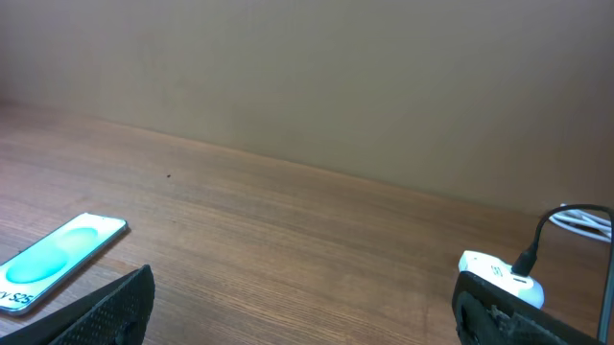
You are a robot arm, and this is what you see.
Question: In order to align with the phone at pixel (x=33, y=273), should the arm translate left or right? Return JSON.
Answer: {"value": "left"}

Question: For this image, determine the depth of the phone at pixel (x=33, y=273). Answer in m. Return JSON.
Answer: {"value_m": 0.306}

